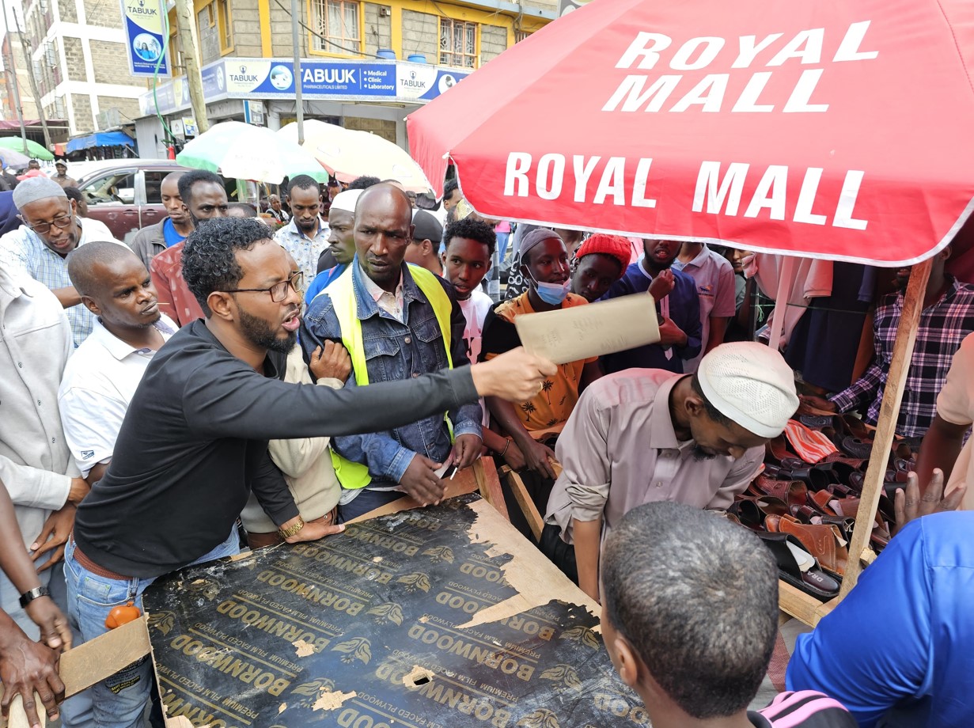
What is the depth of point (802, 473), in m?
3.020
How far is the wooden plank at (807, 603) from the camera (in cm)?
197.7
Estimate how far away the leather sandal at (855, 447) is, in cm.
326.4
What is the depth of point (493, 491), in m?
2.500
